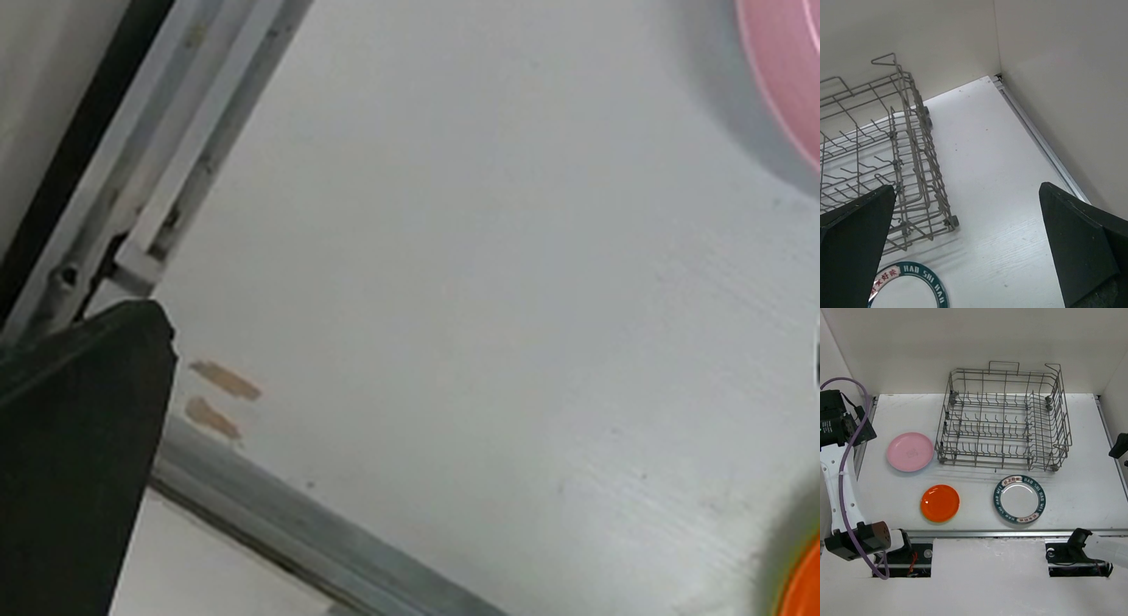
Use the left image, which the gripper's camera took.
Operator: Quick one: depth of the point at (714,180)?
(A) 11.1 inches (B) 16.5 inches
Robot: (B) 16.5 inches
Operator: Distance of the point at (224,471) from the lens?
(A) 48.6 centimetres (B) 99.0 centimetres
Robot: (A) 48.6 centimetres
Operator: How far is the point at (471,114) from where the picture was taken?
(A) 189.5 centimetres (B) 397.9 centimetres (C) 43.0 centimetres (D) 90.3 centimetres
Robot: (C) 43.0 centimetres
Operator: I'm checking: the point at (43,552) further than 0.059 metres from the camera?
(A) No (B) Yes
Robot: (B) Yes
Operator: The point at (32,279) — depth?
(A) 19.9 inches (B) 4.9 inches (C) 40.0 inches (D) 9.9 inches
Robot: (A) 19.9 inches
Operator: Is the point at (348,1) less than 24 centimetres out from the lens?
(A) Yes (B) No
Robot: (B) No
